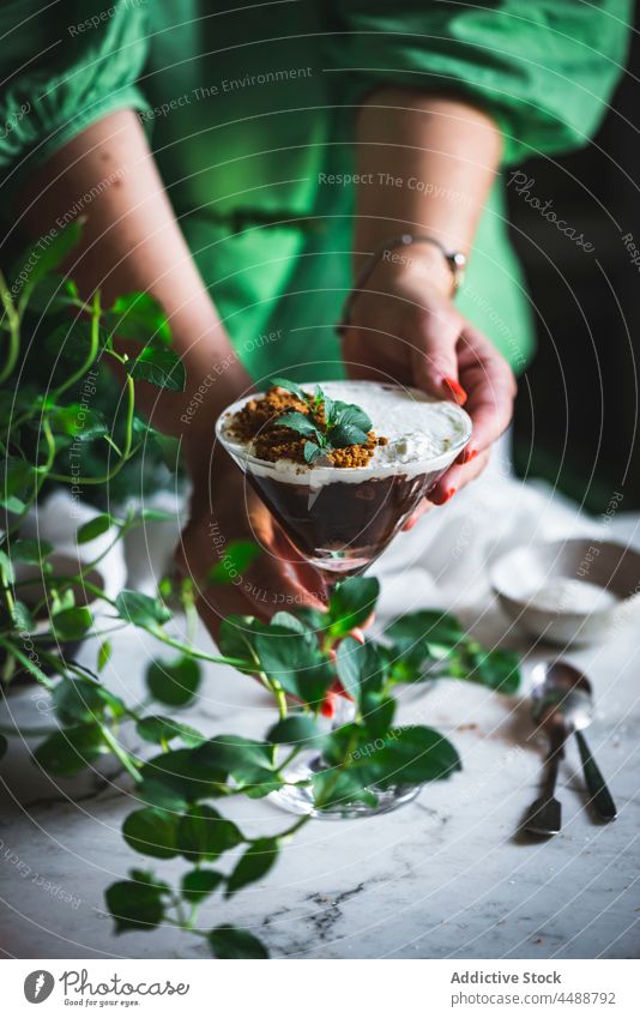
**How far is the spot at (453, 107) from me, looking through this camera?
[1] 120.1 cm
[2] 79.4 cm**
[2] 79.4 cm

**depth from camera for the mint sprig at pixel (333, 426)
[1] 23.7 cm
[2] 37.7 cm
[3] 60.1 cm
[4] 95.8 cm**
[3] 60.1 cm

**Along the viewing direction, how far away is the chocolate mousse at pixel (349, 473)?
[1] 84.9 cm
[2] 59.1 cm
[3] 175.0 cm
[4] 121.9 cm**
[2] 59.1 cm

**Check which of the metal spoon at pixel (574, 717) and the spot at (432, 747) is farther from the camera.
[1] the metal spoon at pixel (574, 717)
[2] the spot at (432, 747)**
[1] the metal spoon at pixel (574, 717)

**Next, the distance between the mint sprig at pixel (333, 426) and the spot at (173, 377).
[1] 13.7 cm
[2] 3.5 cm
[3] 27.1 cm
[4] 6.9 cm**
[4] 6.9 cm

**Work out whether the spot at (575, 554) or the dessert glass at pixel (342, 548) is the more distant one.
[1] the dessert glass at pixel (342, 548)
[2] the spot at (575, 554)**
[2] the spot at (575, 554)

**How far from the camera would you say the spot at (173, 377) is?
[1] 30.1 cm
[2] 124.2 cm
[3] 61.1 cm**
[3] 61.1 cm

